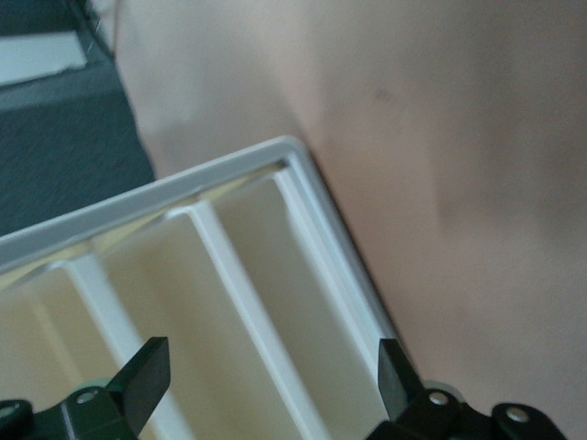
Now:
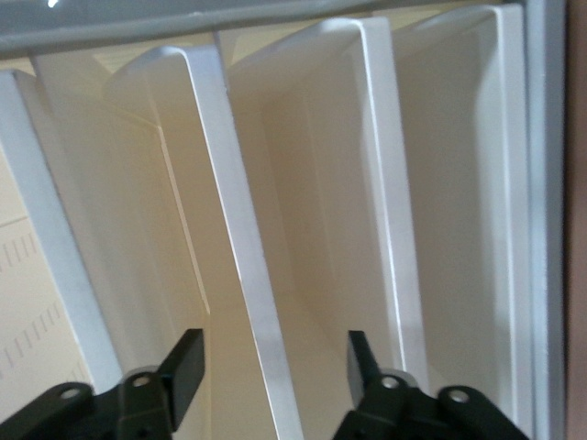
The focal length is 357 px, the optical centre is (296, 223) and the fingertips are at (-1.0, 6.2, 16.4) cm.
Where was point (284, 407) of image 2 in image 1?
out of view
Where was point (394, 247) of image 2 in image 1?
[266, 345]
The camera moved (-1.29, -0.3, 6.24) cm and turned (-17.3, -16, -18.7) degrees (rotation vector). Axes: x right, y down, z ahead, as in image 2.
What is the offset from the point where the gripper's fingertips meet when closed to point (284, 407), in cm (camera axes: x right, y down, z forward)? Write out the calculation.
In image 1: out of view, so can't triangulate
Depth ≈ 15.5 cm
Right of the camera = (x - centre x) × depth / focal length = (284 - 296) × 15.5 / 357 = -0.5 cm
Down from the camera = (y - centre y) × depth / focal length = (407 - 223) × 15.5 / 357 = 8.0 cm
Offset = (right, down, depth) - fingertips = (-0.5, 8.0, 15.5) - (-1.0, 6.2, 16.4) = (0.5, 1.8, -0.9) cm
Between the fingers? maybe
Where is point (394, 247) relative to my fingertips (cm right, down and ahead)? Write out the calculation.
In image 1: (266, 345)
Lens distortion: small
Corrected for the turn = (266, 345) rotated by (17.3, 16, 18.7) degrees = (346, 235)
Disparity in x = 346 - 394 = -48 px
Pixels from centre = 346 - 296 = 50 px
Depth = (focal length × move right - pixels from centre × move ahead) / disparity = (357 × (-1.29) - 50 × 6.24) / (-48) = (-460.53 - 312) / (-48) = -772.53 / (-48) = 16.1 cm
Right of the camera = (x - centre x) × depth / focal length = (394 - 296) × 16.1 / 357 = 4.4 cm
Down from the camera = (y - centre y) × depth / focal length = (247 - 223) × 16.1 / 357 = 1.1 cm
Offset = (right, down, depth) - fingertips = (4.4, 1.1, 16.1) - (-1.0, 6.2, 16.4) = (5.4, -5.1, -0.3) cm
Between the fingers? no
